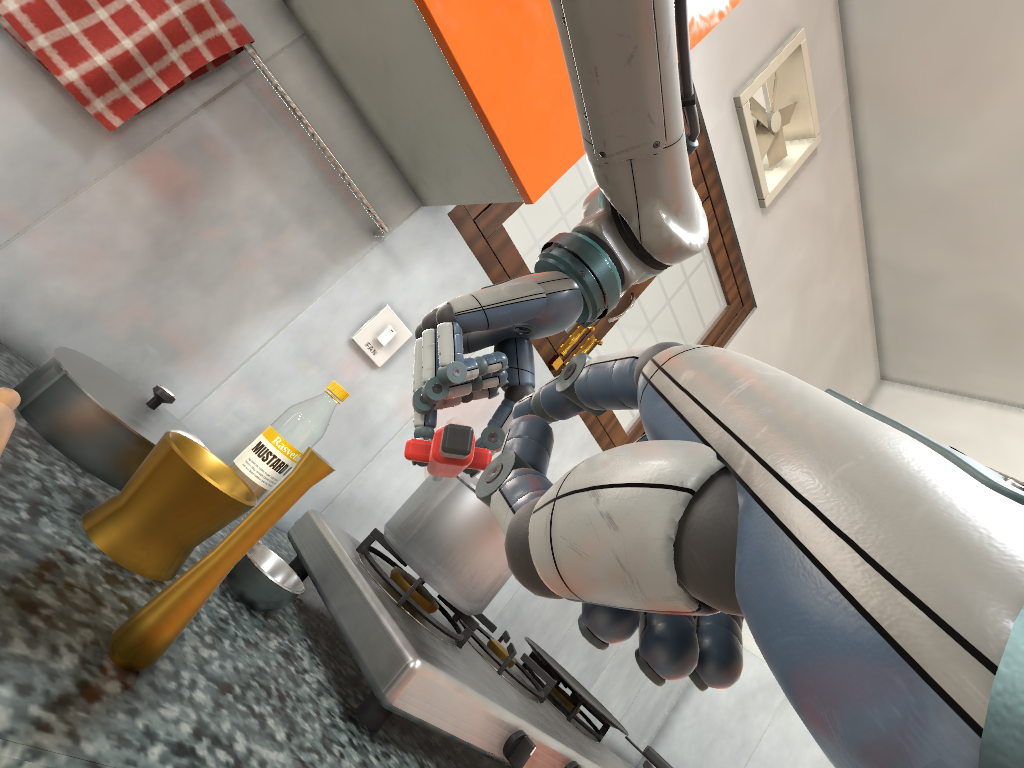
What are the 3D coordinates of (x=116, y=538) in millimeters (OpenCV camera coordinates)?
(-323, 126, 424)

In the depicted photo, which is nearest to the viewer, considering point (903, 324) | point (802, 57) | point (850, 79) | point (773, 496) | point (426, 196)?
point (773, 496)

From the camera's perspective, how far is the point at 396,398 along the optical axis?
97.9 cm

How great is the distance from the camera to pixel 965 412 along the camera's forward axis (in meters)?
2.210

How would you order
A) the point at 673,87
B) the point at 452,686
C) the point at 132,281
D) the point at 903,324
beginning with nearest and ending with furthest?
1. the point at 673,87
2. the point at 452,686
3. the point at 132,281
4. the point at 903,324

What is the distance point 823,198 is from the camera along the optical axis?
1760 millimetres

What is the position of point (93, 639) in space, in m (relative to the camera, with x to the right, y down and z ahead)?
(-0.262, 0.160, 0.326)

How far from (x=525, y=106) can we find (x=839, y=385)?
7.033 ft

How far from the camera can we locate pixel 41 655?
28.4 centimetres

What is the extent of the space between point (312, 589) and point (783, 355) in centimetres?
172.4

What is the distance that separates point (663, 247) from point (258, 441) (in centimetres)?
64.9

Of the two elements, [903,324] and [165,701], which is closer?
[165,701]

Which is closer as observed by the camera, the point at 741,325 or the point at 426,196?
the point at 426,196

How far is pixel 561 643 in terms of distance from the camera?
1.476 metres

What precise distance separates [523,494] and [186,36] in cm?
77.3

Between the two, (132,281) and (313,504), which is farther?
(313,504)

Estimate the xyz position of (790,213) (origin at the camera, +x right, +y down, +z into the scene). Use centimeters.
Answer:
(88.9, -54.4, 165.9)

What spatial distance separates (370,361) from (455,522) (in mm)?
385

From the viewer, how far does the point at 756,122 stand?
1.515 metres

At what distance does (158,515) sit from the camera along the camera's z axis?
43.4cm

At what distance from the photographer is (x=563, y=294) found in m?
0.331

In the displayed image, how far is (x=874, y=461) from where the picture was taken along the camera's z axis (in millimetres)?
65

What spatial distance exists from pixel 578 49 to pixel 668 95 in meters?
0.057
